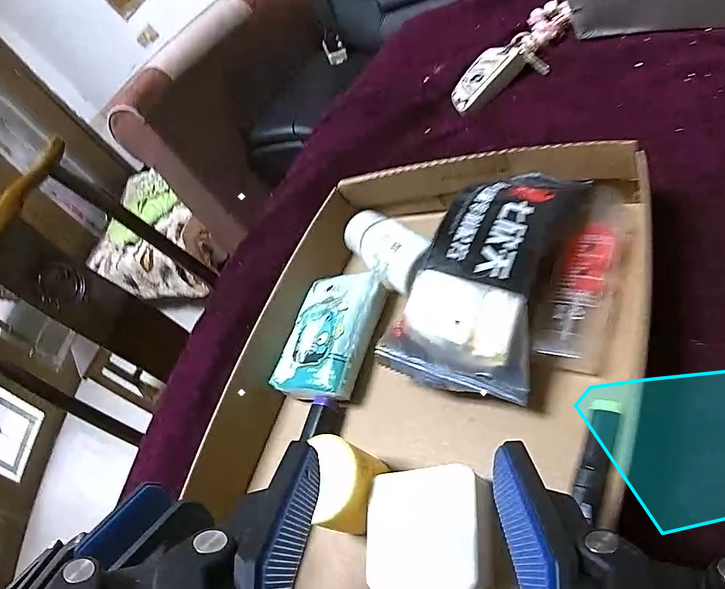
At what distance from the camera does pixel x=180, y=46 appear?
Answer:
45.0 inches.
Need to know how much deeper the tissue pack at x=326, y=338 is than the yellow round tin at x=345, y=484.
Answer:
3.0 inches.
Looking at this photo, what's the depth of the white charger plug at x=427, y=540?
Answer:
5.9 inches.
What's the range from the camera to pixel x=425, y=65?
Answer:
17.5 inches.
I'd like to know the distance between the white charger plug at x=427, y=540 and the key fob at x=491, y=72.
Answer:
13.6 inches.
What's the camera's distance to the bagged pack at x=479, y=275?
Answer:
7.3 inches.
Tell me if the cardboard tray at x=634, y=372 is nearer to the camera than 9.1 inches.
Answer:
Yes.
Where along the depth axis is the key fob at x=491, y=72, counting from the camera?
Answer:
13.4 inches.
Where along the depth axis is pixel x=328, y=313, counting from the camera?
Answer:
10.1 inches.
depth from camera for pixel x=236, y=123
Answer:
51.3 inches.
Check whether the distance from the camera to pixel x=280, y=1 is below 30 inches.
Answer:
No.
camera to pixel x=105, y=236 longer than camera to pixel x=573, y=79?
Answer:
Yes.
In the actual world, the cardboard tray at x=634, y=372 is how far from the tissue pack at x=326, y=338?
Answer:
6.2 inches.
